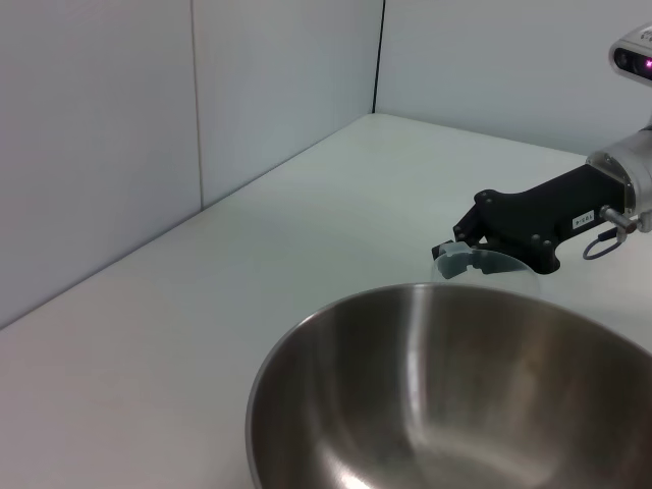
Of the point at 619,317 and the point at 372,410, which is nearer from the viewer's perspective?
the point at 372,410

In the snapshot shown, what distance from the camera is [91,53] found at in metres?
0.45

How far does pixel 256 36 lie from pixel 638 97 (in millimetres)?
475

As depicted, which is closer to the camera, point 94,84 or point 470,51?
point 94,84

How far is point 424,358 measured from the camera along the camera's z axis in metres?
0.37

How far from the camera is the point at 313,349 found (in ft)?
1.14

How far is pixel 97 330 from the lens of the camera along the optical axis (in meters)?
0.47

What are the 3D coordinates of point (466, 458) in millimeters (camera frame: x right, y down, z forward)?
(85, 122, 361)

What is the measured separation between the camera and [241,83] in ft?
2.05

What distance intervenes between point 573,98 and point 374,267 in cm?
42.0

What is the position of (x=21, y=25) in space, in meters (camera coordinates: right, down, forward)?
(-0.190, -0.142, 0.400)

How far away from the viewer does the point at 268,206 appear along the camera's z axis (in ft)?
2.13

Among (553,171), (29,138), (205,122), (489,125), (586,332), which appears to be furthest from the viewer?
(489,125)

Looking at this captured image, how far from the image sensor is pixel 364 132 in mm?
854

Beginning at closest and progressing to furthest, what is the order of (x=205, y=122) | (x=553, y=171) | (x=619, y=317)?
1. (x=619, y=317)
2. (x=205, y=122)
3. (x=553, y=171)

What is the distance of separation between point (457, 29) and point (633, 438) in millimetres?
632

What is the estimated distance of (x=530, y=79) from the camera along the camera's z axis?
812 mm

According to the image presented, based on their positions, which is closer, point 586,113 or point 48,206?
point 48,206

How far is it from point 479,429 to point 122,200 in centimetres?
34.0

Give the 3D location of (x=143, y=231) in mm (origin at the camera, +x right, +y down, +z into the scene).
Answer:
(-159, -14, 564)

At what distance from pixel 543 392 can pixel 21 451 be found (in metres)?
0.31

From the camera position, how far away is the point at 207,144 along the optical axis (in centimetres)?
60.5

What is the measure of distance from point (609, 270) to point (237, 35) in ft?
1.34
